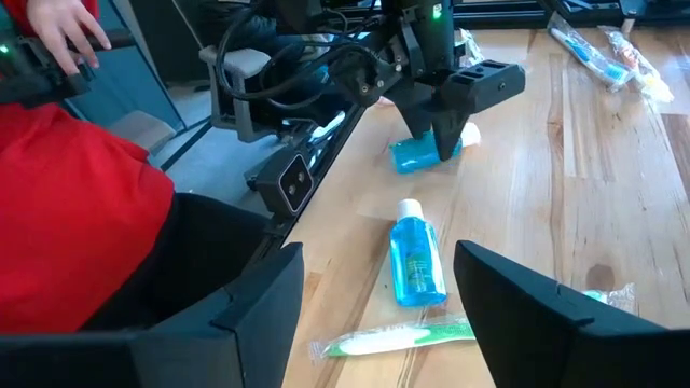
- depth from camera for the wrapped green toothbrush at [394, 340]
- 0.233 m
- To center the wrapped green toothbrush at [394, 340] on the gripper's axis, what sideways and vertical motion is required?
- right: 0.017 m / down: 0.118 m
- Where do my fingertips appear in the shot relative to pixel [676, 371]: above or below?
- above
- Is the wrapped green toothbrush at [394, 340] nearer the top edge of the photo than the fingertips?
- no
